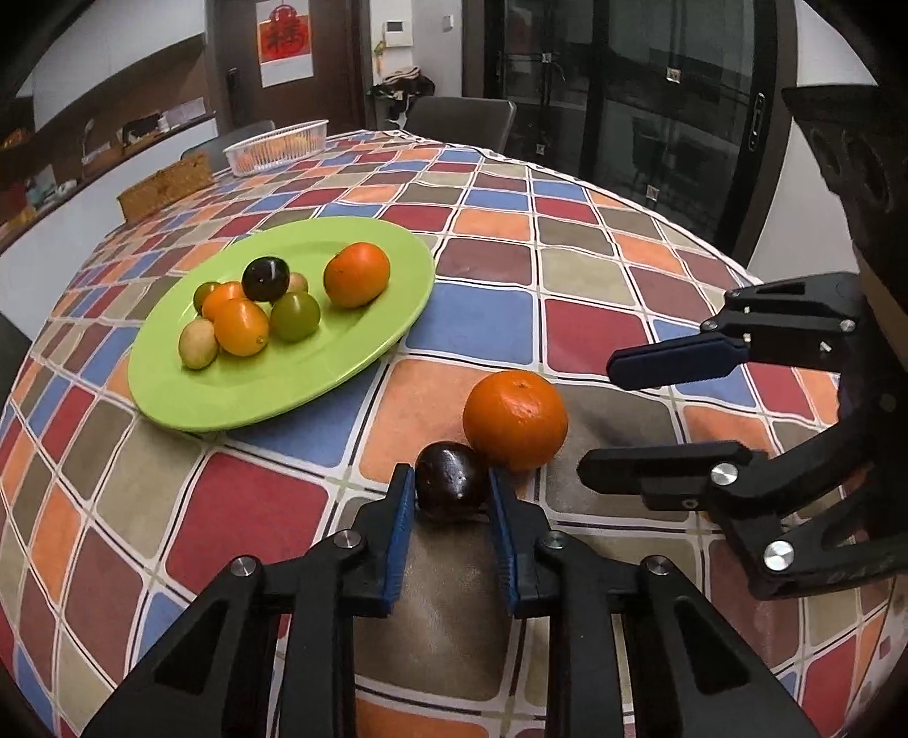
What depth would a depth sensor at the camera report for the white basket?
Roughly 54.9 centimeters from the viewpoint.

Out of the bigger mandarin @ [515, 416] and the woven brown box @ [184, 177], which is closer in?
The bigger mandarin.

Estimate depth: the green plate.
Its depth is about 14.9 centimeters.

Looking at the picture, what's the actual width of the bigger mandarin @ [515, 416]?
3.9 centimeters wide.

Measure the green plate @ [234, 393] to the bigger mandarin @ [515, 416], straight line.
The distance is about 13.2 centimeters.

